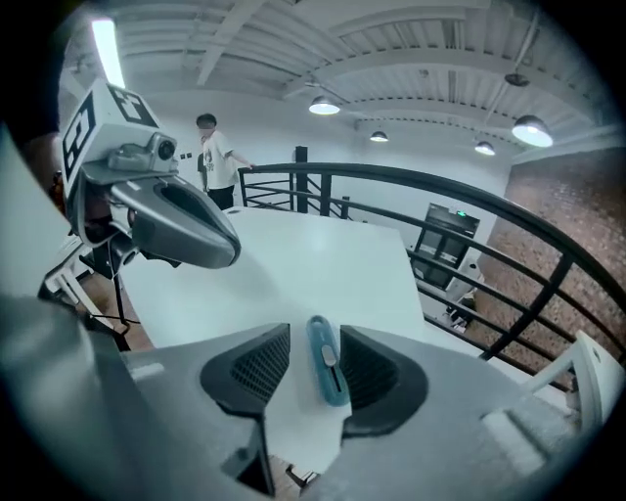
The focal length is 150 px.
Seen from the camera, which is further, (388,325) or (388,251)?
(388,251)

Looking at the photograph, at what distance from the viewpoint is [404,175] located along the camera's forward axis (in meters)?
0.558

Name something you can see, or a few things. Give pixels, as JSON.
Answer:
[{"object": "knife", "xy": [327, 371]}, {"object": "person", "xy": [214, 158]}]

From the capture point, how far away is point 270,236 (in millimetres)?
404

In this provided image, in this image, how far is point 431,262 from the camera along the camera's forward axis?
0.608 m

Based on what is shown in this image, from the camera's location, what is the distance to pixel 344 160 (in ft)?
15.605

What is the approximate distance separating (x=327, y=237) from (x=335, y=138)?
507.7 cm

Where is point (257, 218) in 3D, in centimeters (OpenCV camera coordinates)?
(-20.9, -12.0, 53.2)

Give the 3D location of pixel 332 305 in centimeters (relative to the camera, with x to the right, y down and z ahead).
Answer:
(2.8, 8.2, 20.9)

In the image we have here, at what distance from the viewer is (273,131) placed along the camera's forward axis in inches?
105.51

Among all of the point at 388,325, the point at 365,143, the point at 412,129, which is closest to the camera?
the point at 388,325

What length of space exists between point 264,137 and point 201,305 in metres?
3.579

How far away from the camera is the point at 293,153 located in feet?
7.356

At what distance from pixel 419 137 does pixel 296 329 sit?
6078 millimetres

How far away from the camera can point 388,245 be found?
0.378 meters

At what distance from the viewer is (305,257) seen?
1.049 ft

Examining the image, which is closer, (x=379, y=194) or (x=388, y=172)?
(x=388, y=172)

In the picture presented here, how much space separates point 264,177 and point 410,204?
15.928ft
